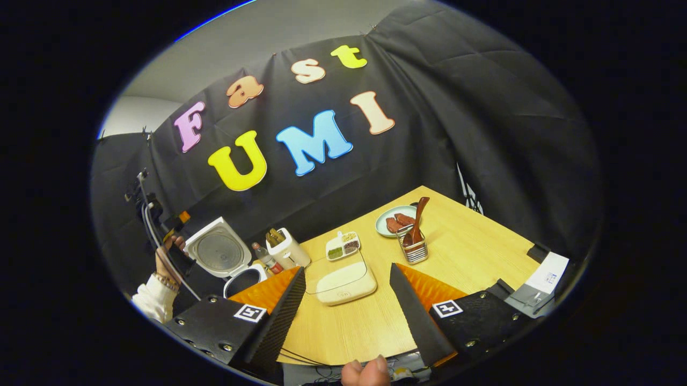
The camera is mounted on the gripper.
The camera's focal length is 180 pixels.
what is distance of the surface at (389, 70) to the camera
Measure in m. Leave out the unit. 0.807
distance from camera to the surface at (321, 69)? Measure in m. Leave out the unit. 0.764
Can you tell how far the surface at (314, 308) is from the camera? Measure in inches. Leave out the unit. 18.2
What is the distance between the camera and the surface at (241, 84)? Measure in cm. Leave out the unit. 66.5
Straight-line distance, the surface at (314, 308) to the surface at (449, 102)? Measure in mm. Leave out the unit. 1240
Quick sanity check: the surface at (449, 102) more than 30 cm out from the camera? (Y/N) Y
